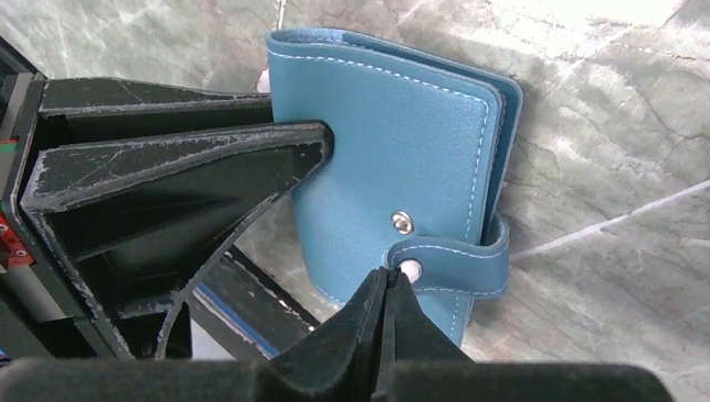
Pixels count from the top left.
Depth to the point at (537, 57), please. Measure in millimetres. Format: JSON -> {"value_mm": 115}
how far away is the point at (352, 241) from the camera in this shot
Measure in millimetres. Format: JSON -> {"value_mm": 173}
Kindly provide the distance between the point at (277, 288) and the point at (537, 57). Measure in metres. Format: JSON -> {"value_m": 0.197}
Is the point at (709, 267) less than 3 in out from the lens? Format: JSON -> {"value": false}
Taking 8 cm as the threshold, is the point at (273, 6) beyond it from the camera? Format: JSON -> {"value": true}
